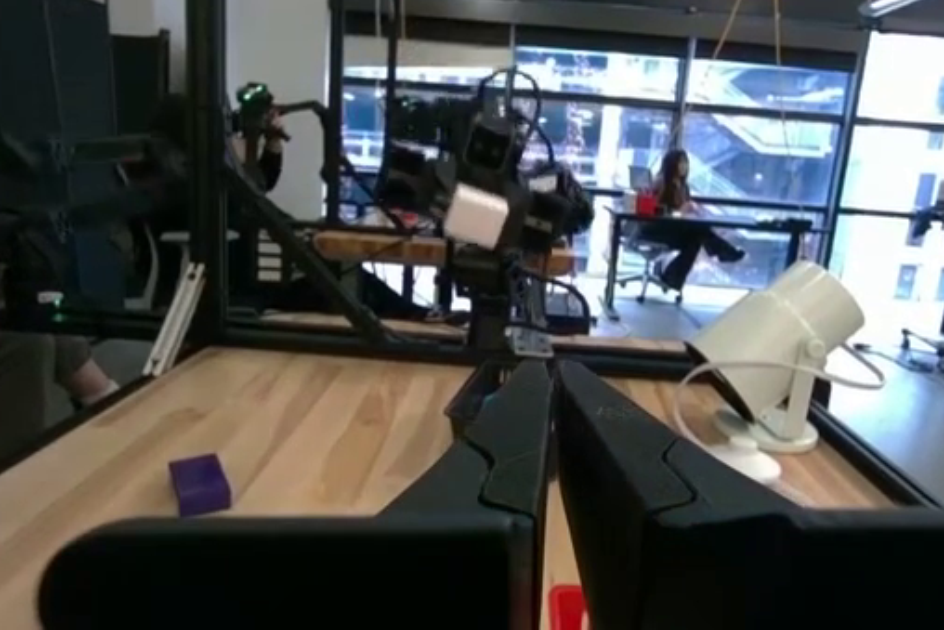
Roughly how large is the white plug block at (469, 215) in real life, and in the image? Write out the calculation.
Physical size: about 5.1 cm
Opposite edges: (450, 208), (502, 227)
Size in pixels = sqrt((502 - 450)^2 + (227 - 208)^2) = 55 px
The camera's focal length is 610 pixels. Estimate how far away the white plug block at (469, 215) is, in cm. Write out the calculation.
Depth = focal length * physical size / size in pixels = 610 * 5.1 / 55 = 56.6 cm
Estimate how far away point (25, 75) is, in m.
2.657
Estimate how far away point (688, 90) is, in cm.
403.2
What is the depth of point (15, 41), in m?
2.623
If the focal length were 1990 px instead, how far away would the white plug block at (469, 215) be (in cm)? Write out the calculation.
Depth = focal length * physical size / size in pixels = 1990 * 5.1 / 55 = 184.5 cm
